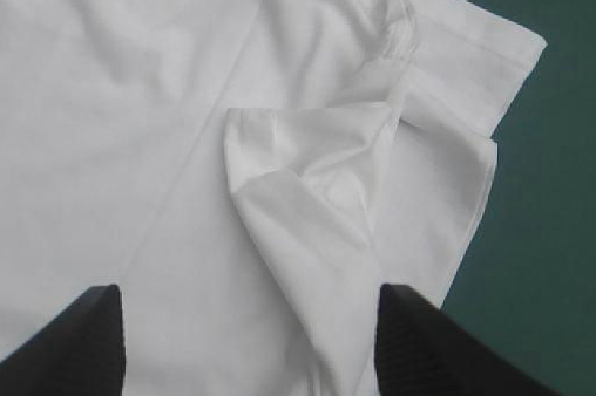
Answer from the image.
Compute the lateral displacement of the T-shirt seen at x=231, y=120 from the center of the fingertips.
=> left: 0.6 centimeters
What is the remaining forward travel for the fingers to reach the T-shirt?
[1] 46.5 centimeters [2] 11.0 centimeters [3] 22.6 centimeters [4] 95.5 centimeters
=> 3
